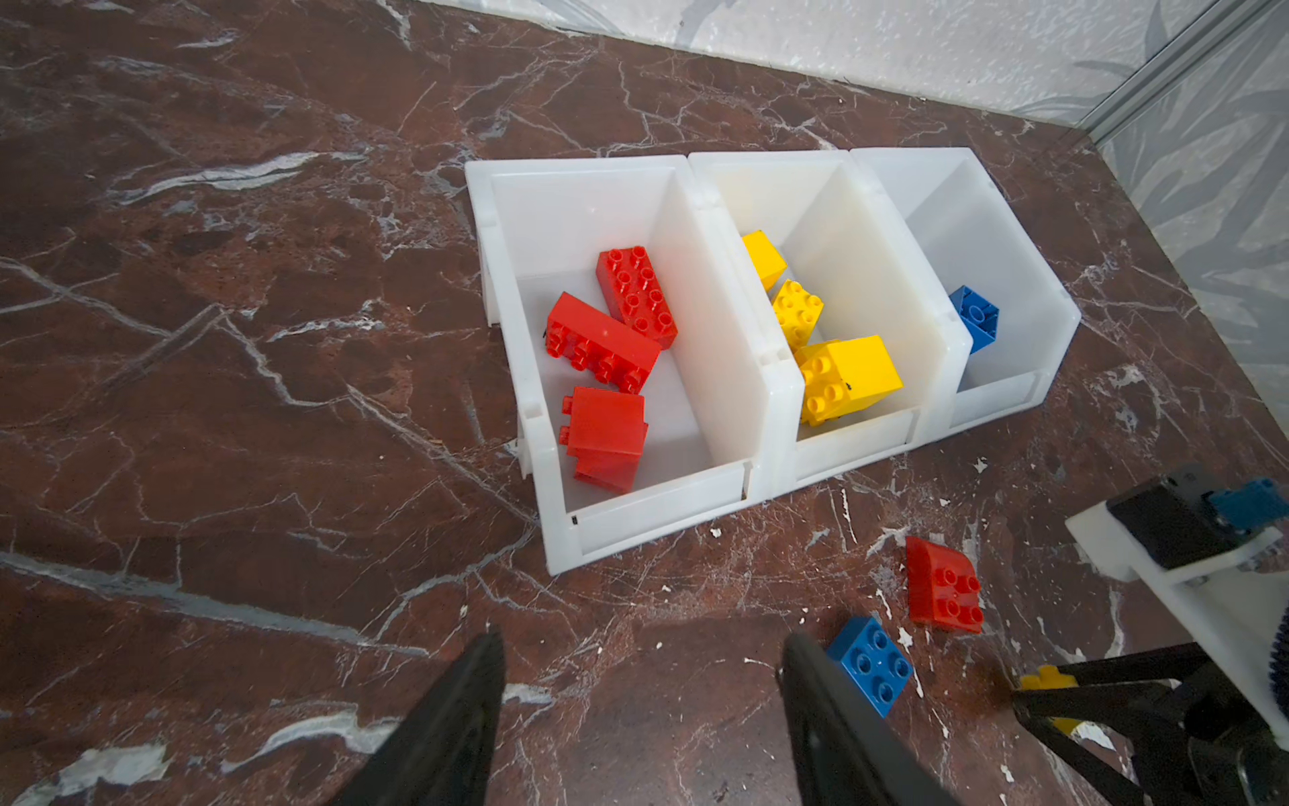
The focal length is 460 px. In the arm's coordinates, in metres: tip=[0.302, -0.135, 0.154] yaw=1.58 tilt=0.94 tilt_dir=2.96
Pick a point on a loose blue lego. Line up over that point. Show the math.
Loose blue lego: pixel (871, 663)
Going straight down, the gripper lands at: (562, 647)
Offset right in the image ≈ 0.156 m
Offset up in the image ≈ -0.009 m
Image right, in the arm's axes = (cos(yaw), sin(yaw)) = (cos(1.58), sin(1.58)) = (-0.009, 1.000)
Image up, in the arm's axes = (-sin(yaw), cos(yaw)) = (-1.000, -0.009)
Move = offset right · image right + offset up · image up = 0.156 · (-0.009, 1.000) + (-0.009) · (-1.000, -0.009) = (0.008, 0.156) m
Goal = tip + move = (0.302, -0.135) + (0.008, 0.156) = (0.310, 0.021) m
Length of the move = √(0.008² + 0.156²) = 0.156 m
Lined up already (within 0.02 m)? 0.156 ≥ 0.02, so no
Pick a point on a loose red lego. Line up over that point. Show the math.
Loose red lego: pixel (944, 586)
Going straight down, the gripper lands at: (562, 647)
Offset right in the image ≈ 0.217 m
Offset up in the image ≈ 0.027 m
Image right, in the arm's axes = (cos(yaw), sin(yaw)) = (cos(1.58), sin(1.58)) = (-0.009, 1.000)
Image up, in the arm's axes = (-sin(yaw), cos(yaw)) = (-1.000, -0.009)
Move = offset right · image right + offset up · image up = 0.217 · (-0.009, 1.000) + 0.027 · (-1.000, -0.009) = (-0.029, 0.217) m
Goal = tip + move = (0.302, -0.135) + (-0.029, 0.217) = (0.273, 0.082) m
Length of the move = √((-0.029)² + 0.217²) = 0.219 m
Lined up already (within 0.02 m)? 0.219 ≥ 0.02, so no
